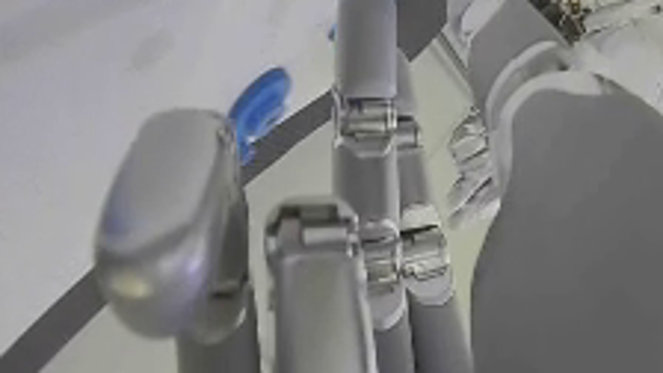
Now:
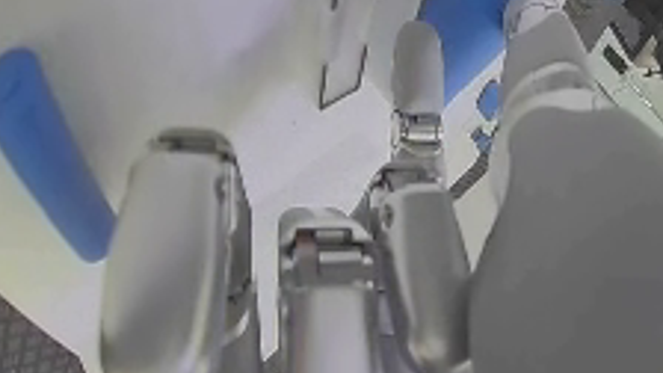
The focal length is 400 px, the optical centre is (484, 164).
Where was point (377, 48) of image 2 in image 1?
out of view
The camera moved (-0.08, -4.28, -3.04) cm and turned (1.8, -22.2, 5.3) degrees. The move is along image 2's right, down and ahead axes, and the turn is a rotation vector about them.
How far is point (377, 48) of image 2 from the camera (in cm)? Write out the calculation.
Match in image 1: out of view, so can't triangulate
Depth: about 13.5 cm
